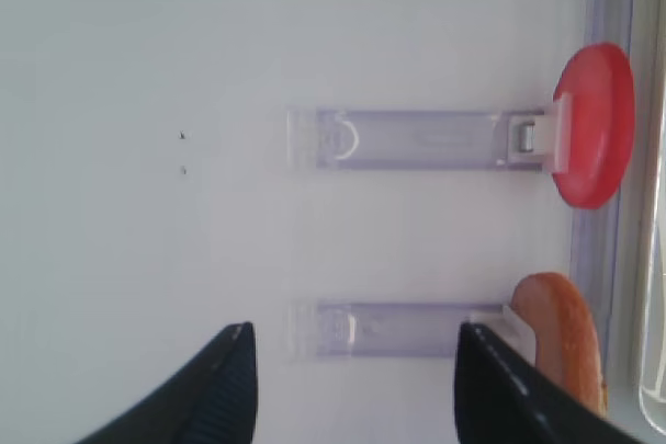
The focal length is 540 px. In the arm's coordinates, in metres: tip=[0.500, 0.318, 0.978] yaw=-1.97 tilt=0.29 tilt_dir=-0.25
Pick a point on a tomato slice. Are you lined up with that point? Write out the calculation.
Tomato slice: at (595, 125)
Going straight down, the gripper lands at: (365, 237)
Error right in the picture ≈ 0.102 m
Error up in the picture ≈ 0.059 m
Picture right, in the arm's axes = (cos(yaw), sin(yaw)) = (cos(-1.97), sin(-1.97)) = (-0.389, -0.921)
Picture up, in the arm's axes = (-sin(yaw), cos(yaw)) = (0.921, -0.389)
Move = error right · picture right + error up · picture up = 0.102 · (-0.389, -0.921) + 0.059 · (0.921, -0.389) = (0.015, -0.117) m
Goal = tip + move = (0.500, 0.318) + (0.015, -0.117) = (0.515, 0.201) m
Distance to move = √(0.015² + (-0.117)²) = 0.118 m
Lined up (within 0.02 m)? 0.118 ≥ 0.02, so no
